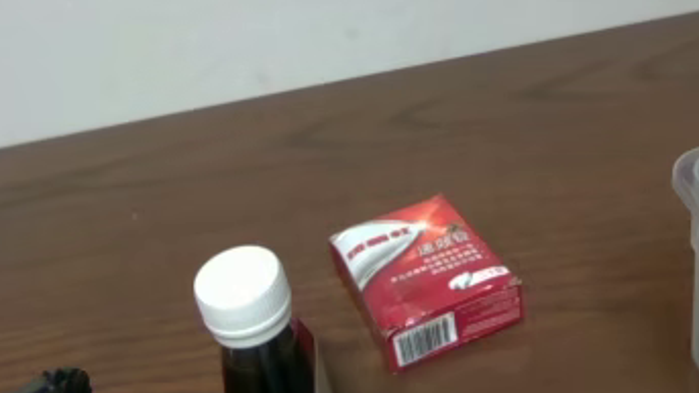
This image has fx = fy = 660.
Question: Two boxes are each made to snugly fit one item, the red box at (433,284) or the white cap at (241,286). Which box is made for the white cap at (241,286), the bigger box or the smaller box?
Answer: the smaller box

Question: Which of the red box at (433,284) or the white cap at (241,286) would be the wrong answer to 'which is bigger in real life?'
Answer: the white cap

